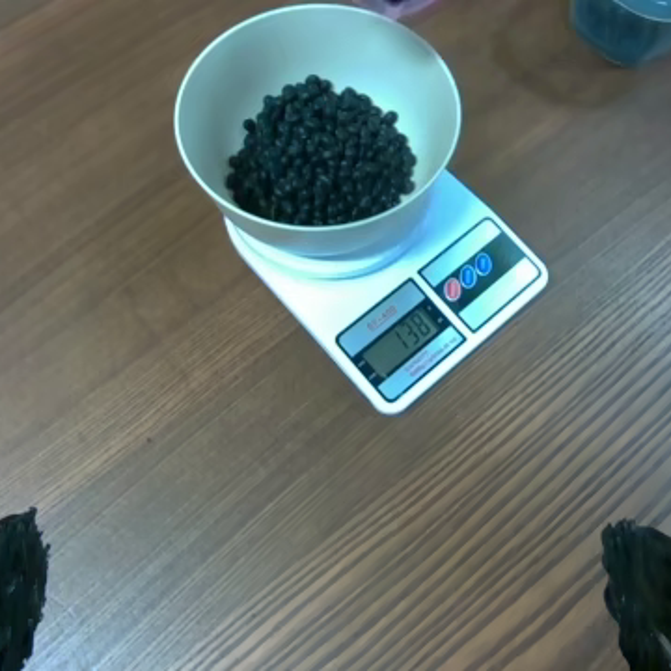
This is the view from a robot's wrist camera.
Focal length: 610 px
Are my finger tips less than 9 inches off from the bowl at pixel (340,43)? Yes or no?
no
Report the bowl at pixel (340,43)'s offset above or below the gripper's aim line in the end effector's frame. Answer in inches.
up 2.8 inches
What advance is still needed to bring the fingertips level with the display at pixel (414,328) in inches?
approx. 11.1 inches
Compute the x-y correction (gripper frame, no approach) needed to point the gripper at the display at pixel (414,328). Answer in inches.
right 1.9 inches, then down 3.7 inches
